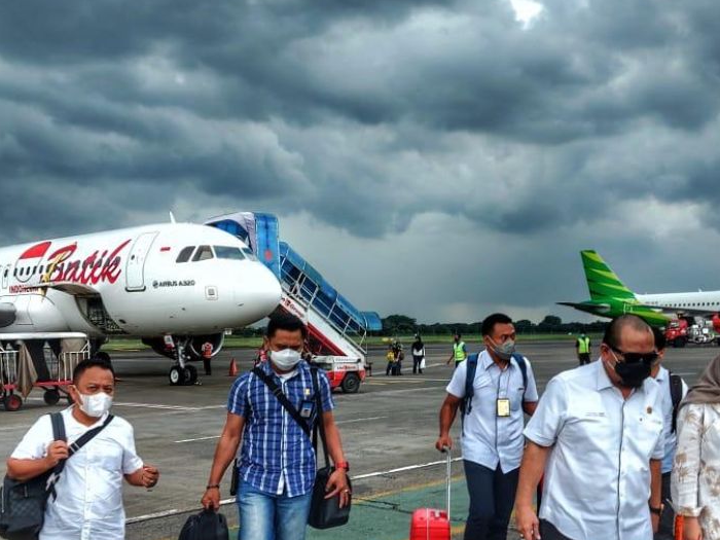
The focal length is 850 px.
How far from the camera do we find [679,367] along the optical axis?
96.6 feet

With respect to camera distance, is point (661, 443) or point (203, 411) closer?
point (661, 443)

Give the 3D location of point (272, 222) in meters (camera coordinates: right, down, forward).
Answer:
(-2.82, -1.50, 27.46)

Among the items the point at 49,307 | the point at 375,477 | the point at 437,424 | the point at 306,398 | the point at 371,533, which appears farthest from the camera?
the point at 49,307

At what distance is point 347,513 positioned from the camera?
4.61 m

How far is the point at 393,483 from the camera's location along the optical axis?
9025 millimetres

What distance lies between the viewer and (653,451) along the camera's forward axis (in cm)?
387

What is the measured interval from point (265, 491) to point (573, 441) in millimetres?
1575

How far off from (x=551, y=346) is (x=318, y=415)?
190ft

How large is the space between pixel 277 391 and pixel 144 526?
11.6ft

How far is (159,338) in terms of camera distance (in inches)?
1029

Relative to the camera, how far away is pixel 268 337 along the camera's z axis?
4.51m

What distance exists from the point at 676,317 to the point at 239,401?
194 ft

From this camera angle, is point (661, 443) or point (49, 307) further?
point (49, 307)

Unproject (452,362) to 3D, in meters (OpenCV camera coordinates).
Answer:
(4.02, 4.06, 37.06)

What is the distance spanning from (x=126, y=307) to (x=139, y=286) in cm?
85

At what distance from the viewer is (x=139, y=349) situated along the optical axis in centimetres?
7189

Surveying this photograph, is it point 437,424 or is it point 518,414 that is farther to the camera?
point 437,424

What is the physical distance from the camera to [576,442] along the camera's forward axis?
3783 millimetres

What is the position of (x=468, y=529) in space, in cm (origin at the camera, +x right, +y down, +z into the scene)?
(67, 160, 520)

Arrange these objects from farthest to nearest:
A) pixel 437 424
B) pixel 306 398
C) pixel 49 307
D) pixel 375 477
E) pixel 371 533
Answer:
pixel 49 307
pixel 437 424
pixel 375 477
pixel 371 533
pixel 306 398

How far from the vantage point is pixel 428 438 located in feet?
41.1

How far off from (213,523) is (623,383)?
2.11 m
